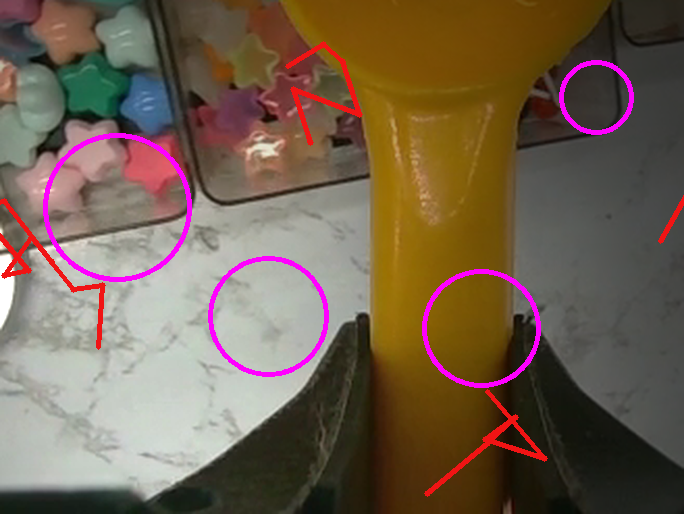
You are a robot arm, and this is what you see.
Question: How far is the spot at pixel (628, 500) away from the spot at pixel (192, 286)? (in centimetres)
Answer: 29.3

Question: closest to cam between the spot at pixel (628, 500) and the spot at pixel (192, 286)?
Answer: spot at pixel (628, 500)

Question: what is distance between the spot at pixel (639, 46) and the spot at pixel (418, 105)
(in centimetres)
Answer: 27.0

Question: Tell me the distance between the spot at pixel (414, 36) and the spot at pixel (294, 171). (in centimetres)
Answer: 22.1

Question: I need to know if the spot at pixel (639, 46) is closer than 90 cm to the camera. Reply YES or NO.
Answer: YES

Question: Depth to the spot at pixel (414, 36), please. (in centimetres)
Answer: 12.0

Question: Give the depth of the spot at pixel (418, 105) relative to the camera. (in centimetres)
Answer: 12.1

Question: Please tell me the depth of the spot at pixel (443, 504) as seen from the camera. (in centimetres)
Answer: 12.6

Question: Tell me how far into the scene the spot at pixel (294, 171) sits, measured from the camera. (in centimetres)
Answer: 33.9

